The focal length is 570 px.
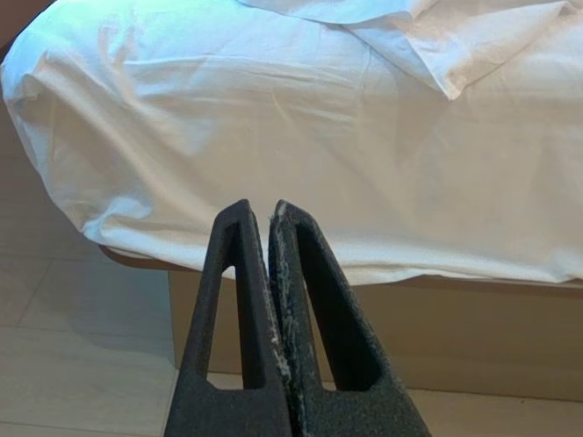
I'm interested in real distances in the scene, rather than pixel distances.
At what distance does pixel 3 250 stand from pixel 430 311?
870 millimetres

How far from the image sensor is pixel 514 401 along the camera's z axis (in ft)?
3.12

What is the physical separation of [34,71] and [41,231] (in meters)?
0.69

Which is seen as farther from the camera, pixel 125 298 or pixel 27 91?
pixel 125 298

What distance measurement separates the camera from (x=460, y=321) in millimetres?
846

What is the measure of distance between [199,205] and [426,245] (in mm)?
273

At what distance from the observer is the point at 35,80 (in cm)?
60.9

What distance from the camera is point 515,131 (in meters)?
0.63

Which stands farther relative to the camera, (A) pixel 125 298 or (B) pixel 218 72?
(A) pixel 125 298

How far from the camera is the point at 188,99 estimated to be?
0.62 metres

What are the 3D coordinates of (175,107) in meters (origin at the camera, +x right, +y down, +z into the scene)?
(-0.131, -0.123, 0.628)

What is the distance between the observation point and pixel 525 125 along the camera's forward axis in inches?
24.54

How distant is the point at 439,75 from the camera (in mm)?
563

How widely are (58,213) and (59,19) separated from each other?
2.318 ft

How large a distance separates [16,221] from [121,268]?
1.013 feet

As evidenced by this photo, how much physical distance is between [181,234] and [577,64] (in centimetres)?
46.1

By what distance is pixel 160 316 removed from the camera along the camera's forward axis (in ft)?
3.39

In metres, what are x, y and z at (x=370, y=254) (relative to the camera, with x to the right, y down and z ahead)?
(0.090, 0.044, 0.691)

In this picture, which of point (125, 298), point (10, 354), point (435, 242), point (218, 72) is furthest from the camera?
point (125, 298)

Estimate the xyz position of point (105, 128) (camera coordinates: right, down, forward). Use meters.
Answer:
(-0.210, -0.101, 0.625)

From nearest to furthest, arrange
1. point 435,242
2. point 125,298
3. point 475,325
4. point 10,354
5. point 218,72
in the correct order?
point 218,72 < point 435,242 < point 475,325 < point 10,354 < point 125,298

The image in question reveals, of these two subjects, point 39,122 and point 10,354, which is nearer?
point 39,122

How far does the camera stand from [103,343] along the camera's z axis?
3.183 feet
